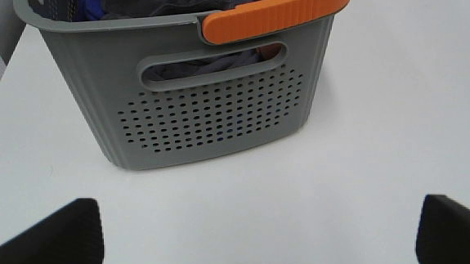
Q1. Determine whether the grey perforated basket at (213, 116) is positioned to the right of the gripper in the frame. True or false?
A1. False.

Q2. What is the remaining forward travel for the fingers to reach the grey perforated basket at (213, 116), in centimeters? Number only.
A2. 24.6

